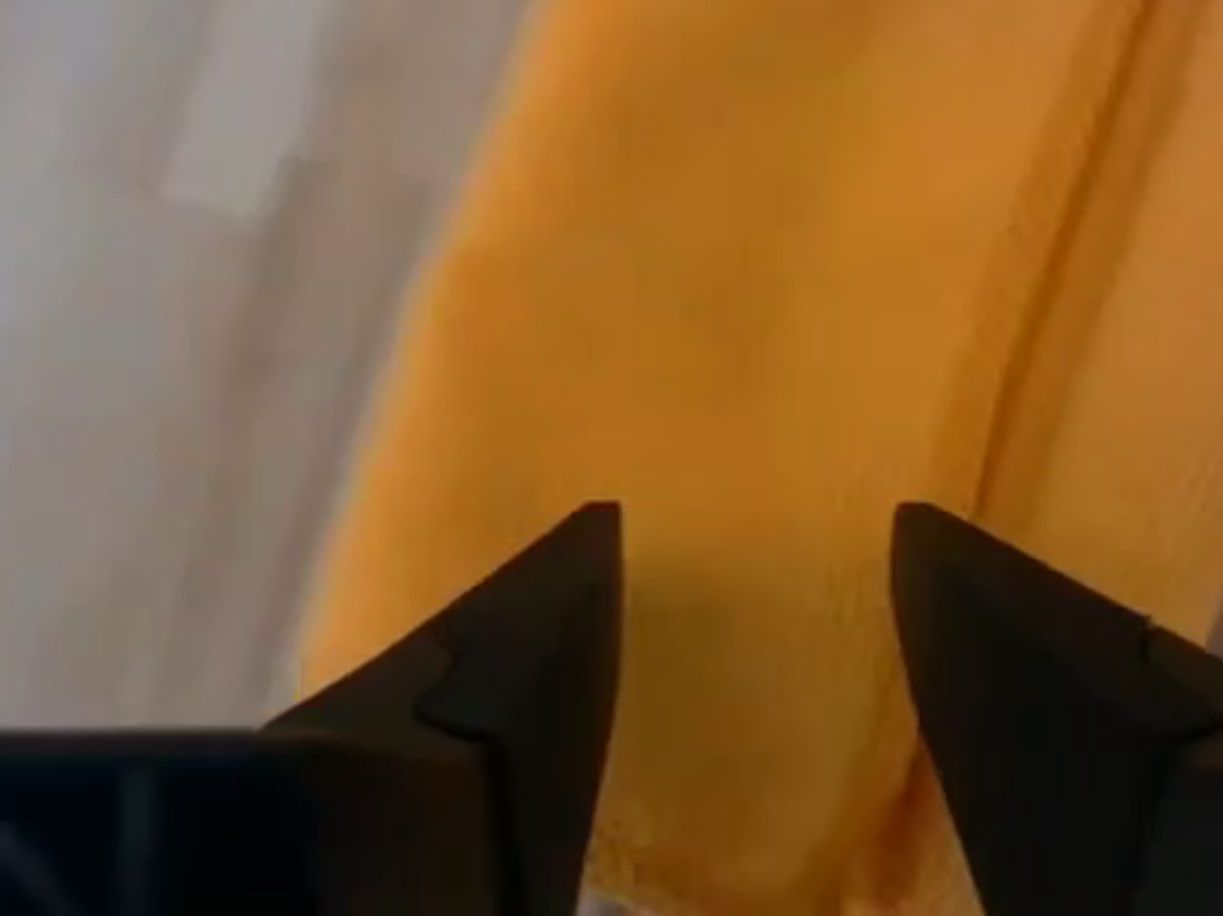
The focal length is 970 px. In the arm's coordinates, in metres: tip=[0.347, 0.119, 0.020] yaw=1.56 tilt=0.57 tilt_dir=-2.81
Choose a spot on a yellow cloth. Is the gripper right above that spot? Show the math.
Yellow cloth: pixel (962, 111)
Spot straight below the gripper: (799, 559)
Error right in the picture: about 0.024 m
Error up in the picture: about 0.061 m
Picture right, in the arm's axes = (cos(yaw), sin(yaw)) = (cos(1.56), sin(1.56)) = (0.011, 1.000)
Picture up, in the arm's axes = (-sin(yaw), cos(yaw)) = (-1.000, 0.011)
Move = error right * picture right + error up * picture up = 0.024 * (0.011, 1.000) + 0.061 * (-1.000, 0.011) = (-0.061, 0.025) m
Goal = tip + move = (0.347, 0.119) + (-0.061, 0.025) = (0.286, 0.144) m
Length of the move = sqrt((-0.061)^2 + 0.025^2) = 0.066 m
Lined up (within 0.02 m)? 0.066 >= 0.02, so no
